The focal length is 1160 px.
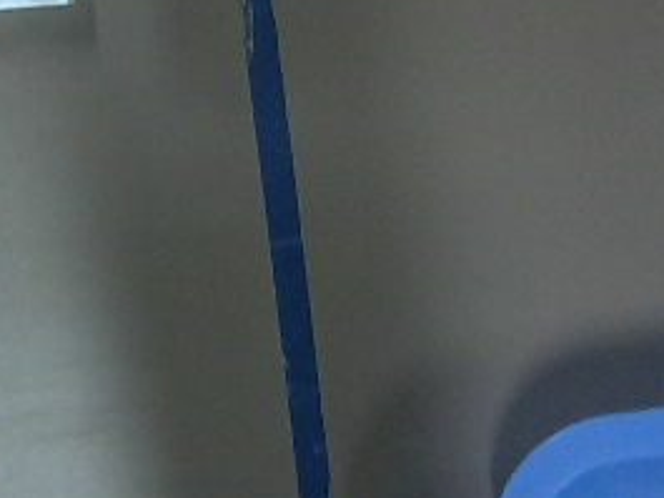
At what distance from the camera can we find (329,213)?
1.075ft

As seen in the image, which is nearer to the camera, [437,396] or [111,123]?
[111,123]

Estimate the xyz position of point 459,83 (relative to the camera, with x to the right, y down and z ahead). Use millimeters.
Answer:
(35, -46, 324)

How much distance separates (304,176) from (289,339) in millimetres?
47

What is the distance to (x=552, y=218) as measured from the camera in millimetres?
336

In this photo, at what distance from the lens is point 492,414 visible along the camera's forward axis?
0.346 metres

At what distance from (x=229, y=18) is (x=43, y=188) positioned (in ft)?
0.229

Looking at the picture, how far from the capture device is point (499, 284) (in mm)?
338

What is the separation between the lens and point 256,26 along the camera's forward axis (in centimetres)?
31.3

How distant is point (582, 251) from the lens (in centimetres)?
33.9

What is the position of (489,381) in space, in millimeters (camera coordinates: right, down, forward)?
(44, 37, 344)

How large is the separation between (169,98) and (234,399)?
0.088 m

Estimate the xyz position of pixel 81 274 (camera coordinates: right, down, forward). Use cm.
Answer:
(-7.0, 0.7, 32.2)

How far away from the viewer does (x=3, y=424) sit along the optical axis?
1.079 ft

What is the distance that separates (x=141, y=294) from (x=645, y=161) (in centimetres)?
14.5

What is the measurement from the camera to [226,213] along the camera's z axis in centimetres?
32.4

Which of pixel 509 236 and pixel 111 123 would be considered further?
pixel 509 236

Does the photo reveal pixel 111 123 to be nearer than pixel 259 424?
Yes

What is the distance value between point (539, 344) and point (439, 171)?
0.189 feet

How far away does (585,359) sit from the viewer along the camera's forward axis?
34.6 cm

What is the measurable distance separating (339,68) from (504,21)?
0.047 m
